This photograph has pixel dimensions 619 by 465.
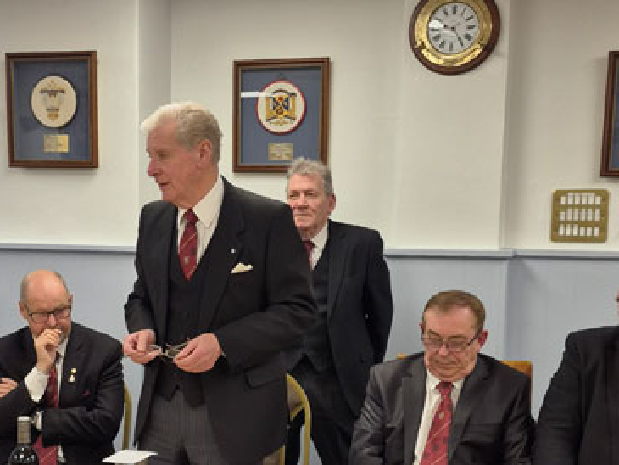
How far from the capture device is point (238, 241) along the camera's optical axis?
172cm

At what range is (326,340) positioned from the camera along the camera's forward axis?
2.68m

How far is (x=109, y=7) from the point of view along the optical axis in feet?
10.8

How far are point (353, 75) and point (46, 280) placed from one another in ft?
5.74

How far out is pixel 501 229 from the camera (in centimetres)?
315

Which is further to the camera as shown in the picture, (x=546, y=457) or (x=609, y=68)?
(x=609, y=68)

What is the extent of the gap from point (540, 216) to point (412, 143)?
2.21ft

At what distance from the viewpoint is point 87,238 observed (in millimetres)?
3428

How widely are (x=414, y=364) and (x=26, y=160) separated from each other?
2281mm

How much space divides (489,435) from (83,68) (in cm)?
252

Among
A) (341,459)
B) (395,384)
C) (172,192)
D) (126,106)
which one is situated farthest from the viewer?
(126,106)

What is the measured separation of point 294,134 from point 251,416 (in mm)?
1908

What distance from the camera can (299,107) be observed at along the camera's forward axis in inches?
132

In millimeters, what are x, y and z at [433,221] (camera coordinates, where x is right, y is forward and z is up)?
(560, 3159, 50)

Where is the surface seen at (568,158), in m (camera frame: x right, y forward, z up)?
(1.17, 3.17, 0.33)

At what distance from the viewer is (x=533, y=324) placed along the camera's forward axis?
3.21 meters

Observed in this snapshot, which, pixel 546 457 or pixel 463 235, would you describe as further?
pixel 463 235

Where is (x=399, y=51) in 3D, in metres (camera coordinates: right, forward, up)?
(0.42, 3.25, 0.84)

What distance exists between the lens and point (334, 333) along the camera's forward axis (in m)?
2.67

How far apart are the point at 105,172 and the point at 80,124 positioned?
0.87 feet

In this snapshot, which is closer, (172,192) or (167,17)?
(172,192)

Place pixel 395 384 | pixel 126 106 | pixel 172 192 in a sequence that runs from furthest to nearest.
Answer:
1. pixel 126 106
2. pixel 395 384
3. pixel 172 192

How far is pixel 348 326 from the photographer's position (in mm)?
2694
